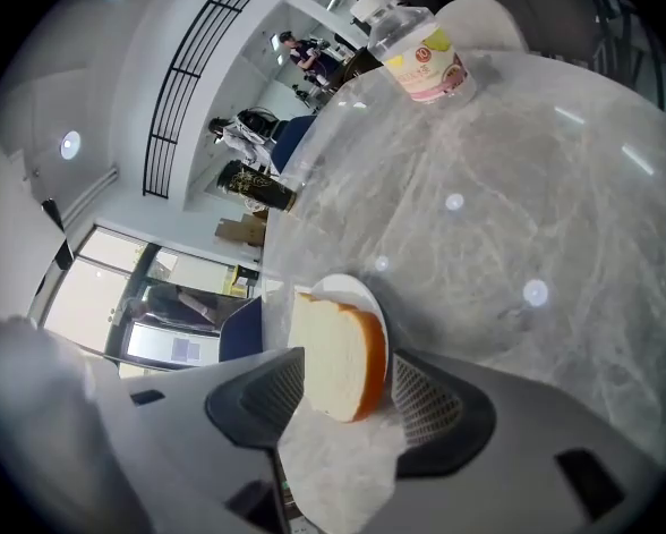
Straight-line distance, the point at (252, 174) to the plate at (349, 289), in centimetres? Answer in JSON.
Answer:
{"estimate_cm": 37.6}
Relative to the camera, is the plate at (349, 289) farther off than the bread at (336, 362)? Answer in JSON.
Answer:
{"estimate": true}
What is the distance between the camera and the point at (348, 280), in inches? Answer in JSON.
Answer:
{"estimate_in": 6.8}
